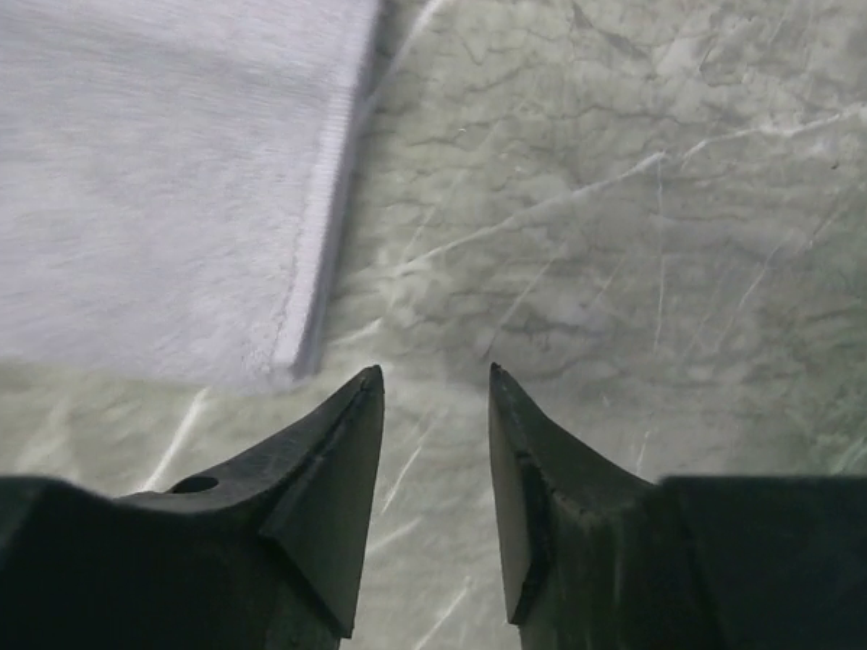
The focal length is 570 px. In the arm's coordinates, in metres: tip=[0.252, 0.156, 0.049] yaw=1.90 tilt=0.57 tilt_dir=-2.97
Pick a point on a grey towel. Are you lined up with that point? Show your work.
Grey towel: at (168, 109)
Spot straight below the gripper: (426, 326)
Gap right in the picture: about -0.072 m
Gap up in the picture: about 0.069 m
Picture right, in the arm's axes = (cos(yaw), sin(yaw)) = (cos(1.90), sin(1.90)) = (-0.323, 0.946)
Picture up, in the arm's axes = (-sin(yaw), cos(yaw)) = (-0.946, -0.323)
Move = gap right * picture right + gap up * picture up = -0.072 * (-0.323, 0.946) + 0.069 * (-0.946, -0.323) = (-0.042, -0.090) m
New position = tip + move = (0.252, 0.156) + (-0.042, -0.090) = (0.210, 0.066) m
Distance to move = sqrt((-0.042)^2 + (-0.090)^2) = 0.099 m
Lined up (within 0.02 m)? 0.099 >= 0.02, so no
